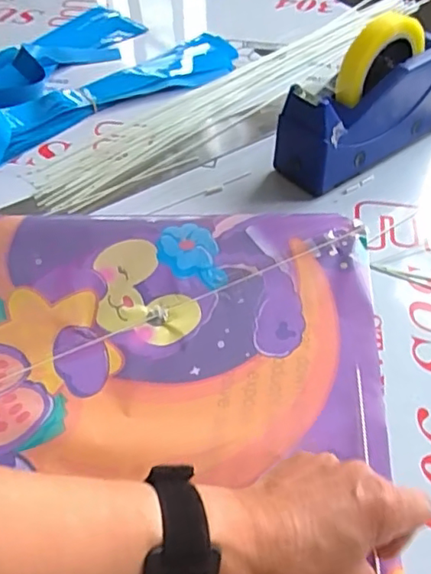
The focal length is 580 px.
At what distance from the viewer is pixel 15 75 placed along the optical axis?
2.389ft

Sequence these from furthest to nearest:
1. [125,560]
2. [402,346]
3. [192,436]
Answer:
1. [402,346]
2. [192,436]
3. [125,560]

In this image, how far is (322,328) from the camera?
467 mm

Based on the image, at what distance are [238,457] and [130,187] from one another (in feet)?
1.062

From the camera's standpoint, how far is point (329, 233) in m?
0.527

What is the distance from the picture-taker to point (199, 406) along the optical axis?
0.424 metres

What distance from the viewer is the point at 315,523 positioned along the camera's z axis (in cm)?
28.0

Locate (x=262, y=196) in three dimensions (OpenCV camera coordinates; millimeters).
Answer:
(49, -93, 593)

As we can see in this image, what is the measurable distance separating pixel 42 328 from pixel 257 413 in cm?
18.7

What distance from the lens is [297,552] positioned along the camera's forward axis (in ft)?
0.887

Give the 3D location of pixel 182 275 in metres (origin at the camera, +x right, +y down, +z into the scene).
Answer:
(-0.028, -0.010, 0.500)

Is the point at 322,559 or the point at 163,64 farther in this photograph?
the point at 163,64

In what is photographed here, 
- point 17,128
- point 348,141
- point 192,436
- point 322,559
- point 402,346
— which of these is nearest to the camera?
point 322,559

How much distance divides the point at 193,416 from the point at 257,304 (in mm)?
112

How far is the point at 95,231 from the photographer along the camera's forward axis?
1.723 ft

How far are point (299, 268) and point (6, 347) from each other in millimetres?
250

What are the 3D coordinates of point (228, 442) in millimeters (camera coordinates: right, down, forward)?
(9, 108, 401)

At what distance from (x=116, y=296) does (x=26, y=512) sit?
269 millimetres

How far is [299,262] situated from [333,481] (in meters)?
0.244

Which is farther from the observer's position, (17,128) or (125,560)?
(17,128)

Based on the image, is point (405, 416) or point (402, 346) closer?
point (405, 416)

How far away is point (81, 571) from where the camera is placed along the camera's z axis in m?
0.232

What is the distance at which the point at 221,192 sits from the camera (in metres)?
0.600
